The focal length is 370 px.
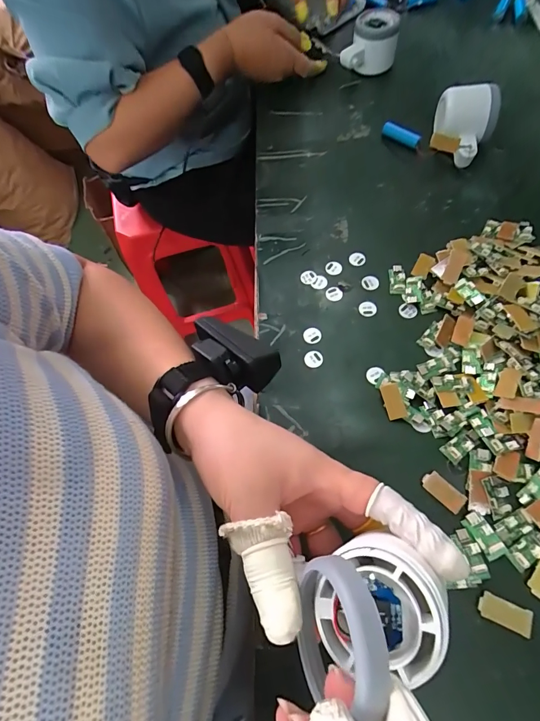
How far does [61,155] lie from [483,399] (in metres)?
1.969

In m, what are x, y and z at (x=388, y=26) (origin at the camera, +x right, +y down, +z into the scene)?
(0.177, -0.499, 0.553)

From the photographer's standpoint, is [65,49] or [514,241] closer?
[514,241]

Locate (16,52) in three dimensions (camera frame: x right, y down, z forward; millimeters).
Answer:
(-814, -990, 1189)

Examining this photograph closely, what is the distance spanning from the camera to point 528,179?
450 millimetres

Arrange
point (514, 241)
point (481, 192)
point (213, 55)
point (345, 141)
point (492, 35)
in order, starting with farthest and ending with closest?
1. point (492, 35)
2. point (213, 55)
3. point (345, 141)
4. point (481, 192)
5. point (514, 241)

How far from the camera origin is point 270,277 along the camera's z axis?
15.68 inches

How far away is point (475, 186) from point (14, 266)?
1.591 feet

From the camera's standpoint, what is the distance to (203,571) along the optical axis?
282mm

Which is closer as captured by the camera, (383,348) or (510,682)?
(510,682)

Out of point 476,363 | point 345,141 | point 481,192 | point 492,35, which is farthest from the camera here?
point 492,35

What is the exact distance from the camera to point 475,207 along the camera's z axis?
0.432m

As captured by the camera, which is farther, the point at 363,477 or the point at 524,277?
the point at 524,277

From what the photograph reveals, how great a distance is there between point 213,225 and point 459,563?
0.786 m

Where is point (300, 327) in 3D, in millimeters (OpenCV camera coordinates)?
(30, -33, 367)

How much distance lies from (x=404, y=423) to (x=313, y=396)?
0.263ft

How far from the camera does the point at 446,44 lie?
0.632 meters

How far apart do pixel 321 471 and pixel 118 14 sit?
548mm

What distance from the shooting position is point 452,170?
0.462 m

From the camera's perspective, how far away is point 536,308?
0.333 m

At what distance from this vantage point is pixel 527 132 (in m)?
0.502

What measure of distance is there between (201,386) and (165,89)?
1.550ft

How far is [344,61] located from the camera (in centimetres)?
57.7
